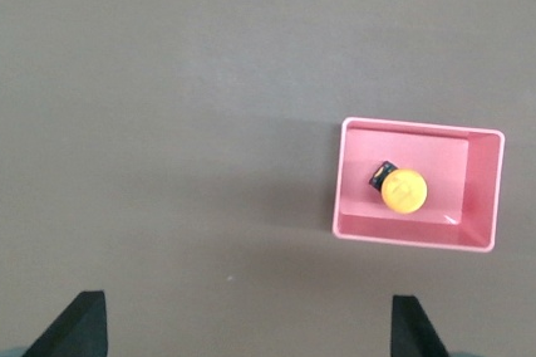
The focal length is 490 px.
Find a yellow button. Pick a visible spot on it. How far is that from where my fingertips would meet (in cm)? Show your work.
Where the fingertips would meet: pixel (253, 307), depth ≈ 16.4 cm
Yellow button: pixel (403, 190), depth ≈ 41.5 cm
Forward = object depth − fingertip depth = 41.5 − 16.4 = 25.1 cm
Right of the fingertips ≈ 11.2 cm
Down from the fingertips ≈ -0.8 cm
Straight-line distance = √(forward² + right² + down²) = √(25.1² + 11.2² + (-0.8)²) = 27.5 cm
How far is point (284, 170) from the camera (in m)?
0.51
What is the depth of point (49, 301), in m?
0.52
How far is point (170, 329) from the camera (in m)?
0.52
